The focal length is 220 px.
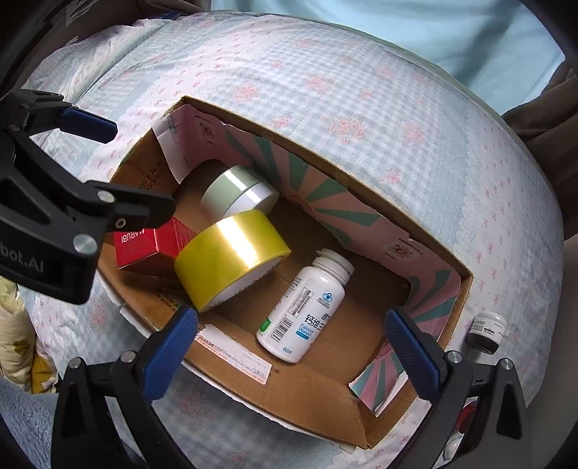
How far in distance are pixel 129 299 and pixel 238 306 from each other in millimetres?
113

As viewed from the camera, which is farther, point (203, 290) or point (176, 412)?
point (176, 412)

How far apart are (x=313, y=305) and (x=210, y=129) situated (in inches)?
7.67

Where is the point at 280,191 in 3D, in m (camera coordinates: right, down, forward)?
(-0.009, -0.057, 0.226)

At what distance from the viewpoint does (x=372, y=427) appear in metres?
0.12

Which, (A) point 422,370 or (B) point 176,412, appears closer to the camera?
(A) point 422,370

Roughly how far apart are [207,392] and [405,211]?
316 millimetres

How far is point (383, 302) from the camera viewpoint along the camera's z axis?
22.0cm

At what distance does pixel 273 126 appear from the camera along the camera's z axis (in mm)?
264

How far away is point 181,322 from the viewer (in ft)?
0.29

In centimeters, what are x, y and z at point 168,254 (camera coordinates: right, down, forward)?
(-8.6, 0.6, 14.2)

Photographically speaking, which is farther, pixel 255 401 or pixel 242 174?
pixel 242 174

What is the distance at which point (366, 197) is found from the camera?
5.91 inches

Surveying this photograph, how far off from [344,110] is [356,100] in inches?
1.44

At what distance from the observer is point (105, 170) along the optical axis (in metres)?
0.26

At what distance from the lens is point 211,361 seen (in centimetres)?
13.3

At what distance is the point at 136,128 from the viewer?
0.27 m

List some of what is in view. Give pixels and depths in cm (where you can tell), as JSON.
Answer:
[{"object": "open cardboard box", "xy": [314, 400], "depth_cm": 14.9}, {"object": "small dark jar", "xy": [485, 332]}, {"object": "white pill bottle", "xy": [303, 313], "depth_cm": 17.8}, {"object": "red MARUBI carton", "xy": [145, 245], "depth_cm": 12.8}, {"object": "yellow patterned cloth", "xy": [18, 342]}, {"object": "yellow tape roll", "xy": [231, 260], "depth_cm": 14.3}]
